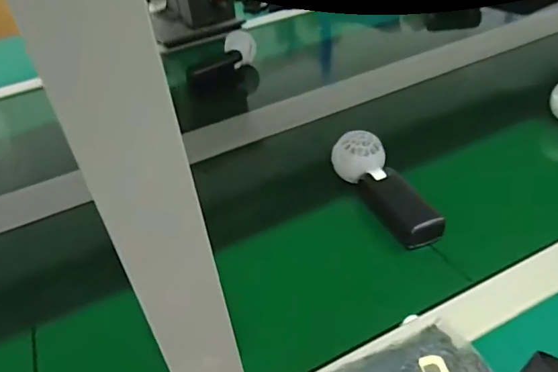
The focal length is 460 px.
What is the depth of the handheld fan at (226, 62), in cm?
85.6
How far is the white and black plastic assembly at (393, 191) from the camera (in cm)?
53.0
